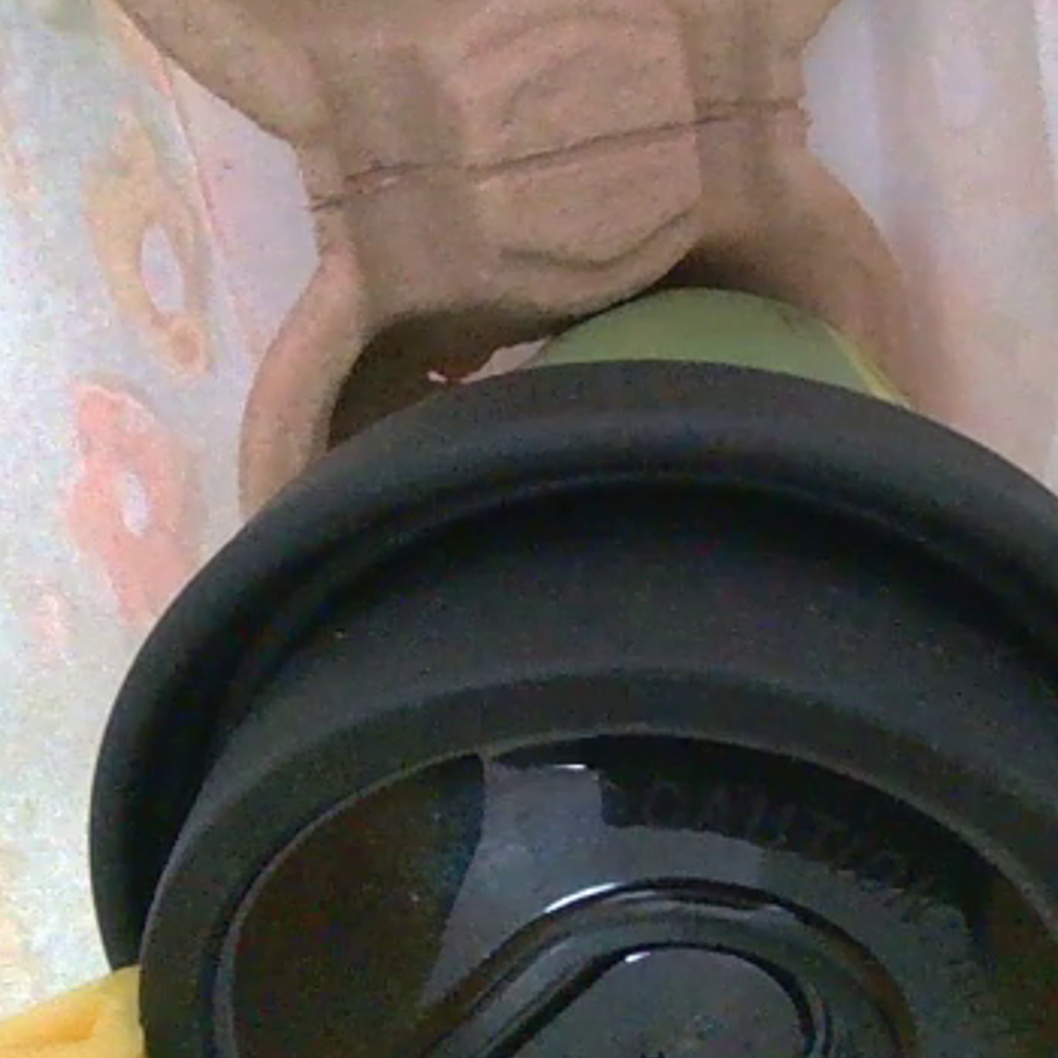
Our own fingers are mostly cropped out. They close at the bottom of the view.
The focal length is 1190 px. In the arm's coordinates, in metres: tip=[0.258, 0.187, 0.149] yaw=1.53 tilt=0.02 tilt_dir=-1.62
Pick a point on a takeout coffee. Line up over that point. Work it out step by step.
Takeout coffee: pixel (660, 878)
Where the gripper would land: (676, 1039)
Offset right in the image ≈ -0.001 m
Offset up in the image ≈ 0.024 m
Image right, in the arm's axes = (cos(yaw), sin(yaw)) = (cos(1.53), sin(1.53)) = (0.041, 0.999)
Image up, in the arm's axes = (-sin(yaw), cos(yaw)) = (-0.999, 0.041)
Move = offset right * image right + offset up * image up = -0.001 * (0.041, 0.999) + 0.024 * (-0.999, 0.041) = (-0.024, 0.000) m
Target = tip + move = (0.258, 0.187) + (-0.024, 0.000) = (0.234, 0.187) m
Length of the move = sqrt((-0.024)^2 + 0.000^2) = 0.024 m
Lined up to begin with (within 0.02 m)? 0.024 >= 0.02, so no
